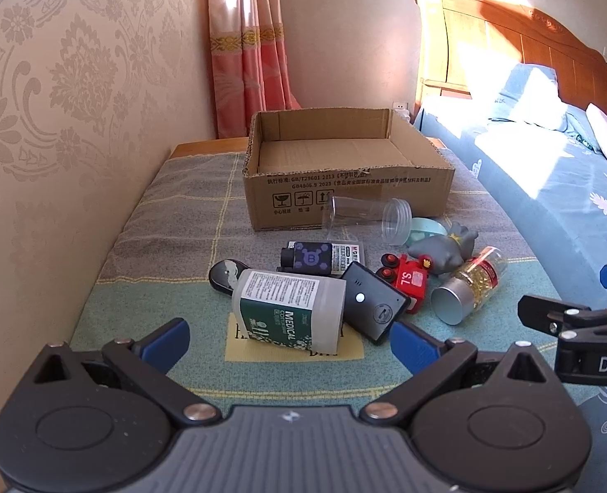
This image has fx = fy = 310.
further back: the silver cap at <451, 303> or the white medical bottle at <290, 310> ... The silver cap
camera depth of the grey toy animal at <445, 250> ... 285mm
line length the white medical bottle at <290, 310> to the patterned wall at <46, 136> ... 287mm
the patterned wall at <46, 136> depth estimate ... 210mm
true distance the point at <95, 95> to the silver cap at <451, 303> ... 460mm
